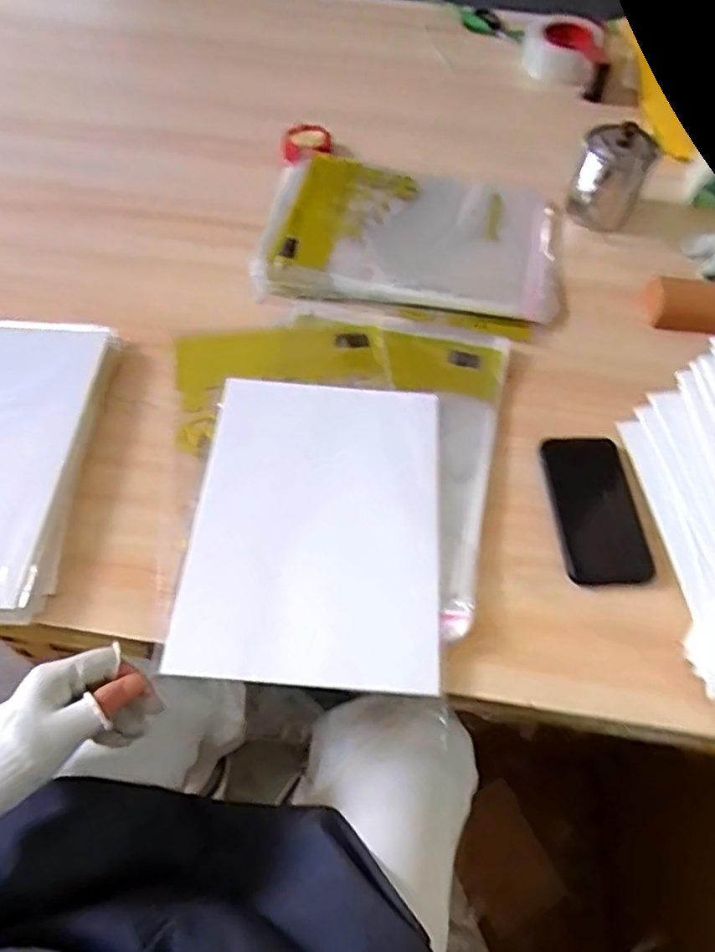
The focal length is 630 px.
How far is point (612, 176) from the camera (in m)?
0.732
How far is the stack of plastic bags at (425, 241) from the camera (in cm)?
73.8
